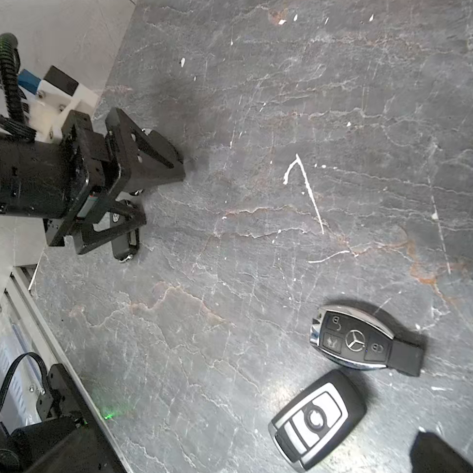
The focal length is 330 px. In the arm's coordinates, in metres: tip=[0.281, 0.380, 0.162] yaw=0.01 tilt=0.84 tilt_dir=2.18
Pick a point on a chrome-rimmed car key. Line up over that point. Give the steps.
Chrome-rimmed car key: pixel (351, 336)
Spot straight below the gripper: (378, 381)
Gap right in the picture ≈ -0.013 m
Gap up in the picture ≈ 0.027 m
Picture right, in the arm's axes = (cos(yaw), sin(yaw)) = (cos(0.01), sin(0.01)) = (1.000, 0.010)
Picture up, in the arm's axes = (-sin(yaw), cos(yaw)) = (-0.010, 1.000)
Move = gap right × picture right + gap up × picture up = -0.013 × (1.000, 0.010) + 0.027 × (-0.010, 1.000) = (-0.013, 0.027) m
New position = tip + move = (0.281, 0.380) + (-0.013, 0.027) = (0.268, 0.407) m
Length of the move = √((-0.013)² + 0.027²) = 0.030 m
Lined up before moving (within 0.02 m)? 0.030 ≥ 0.02, so no
